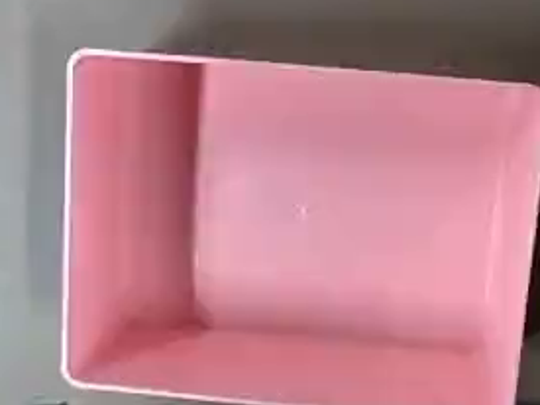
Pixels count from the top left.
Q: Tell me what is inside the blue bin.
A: The bin is pink, and it's empty.
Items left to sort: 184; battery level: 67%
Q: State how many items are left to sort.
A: There are 184 items left to sort.
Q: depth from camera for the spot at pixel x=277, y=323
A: 25.1 inches
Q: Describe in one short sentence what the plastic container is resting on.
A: The container is on a grey surface.
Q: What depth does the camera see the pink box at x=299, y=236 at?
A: 24.4 inches
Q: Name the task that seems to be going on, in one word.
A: Unclear
